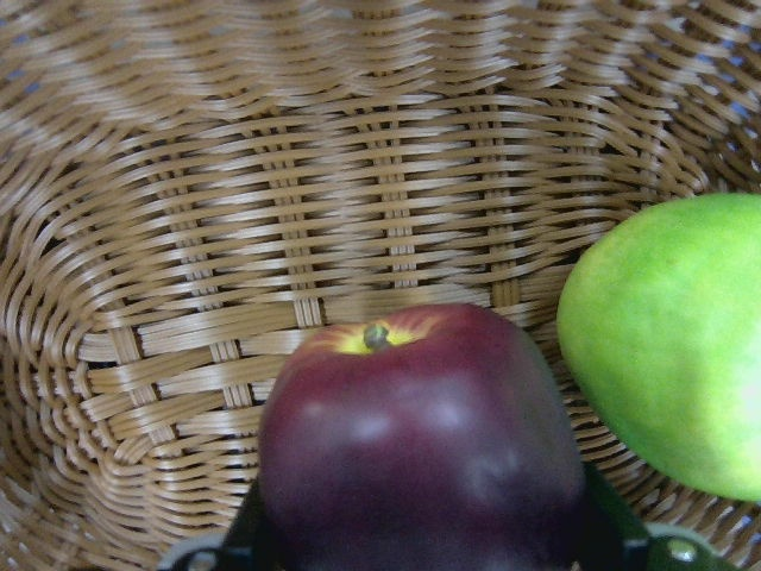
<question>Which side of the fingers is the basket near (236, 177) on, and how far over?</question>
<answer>Looks like 2.3 in left.</answer>
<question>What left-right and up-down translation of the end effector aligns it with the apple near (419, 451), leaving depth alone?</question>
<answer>The move is 0.1 in left and 1.0 in up.</answer>
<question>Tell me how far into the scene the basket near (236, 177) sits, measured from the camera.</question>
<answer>The basket near (236, 177) sits about 7.0 in away.</answer>
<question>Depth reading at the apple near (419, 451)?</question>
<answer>Estimated at 4.7 in.</answer>
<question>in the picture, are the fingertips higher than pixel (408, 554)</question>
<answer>Yes.</answer>
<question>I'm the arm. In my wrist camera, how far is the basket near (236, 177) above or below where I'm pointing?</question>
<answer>Target offset 3.6 in up.</answer>
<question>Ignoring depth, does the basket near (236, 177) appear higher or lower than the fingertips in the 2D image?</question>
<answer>The basket near (236, 177) is higher in the 2D image.</answer>
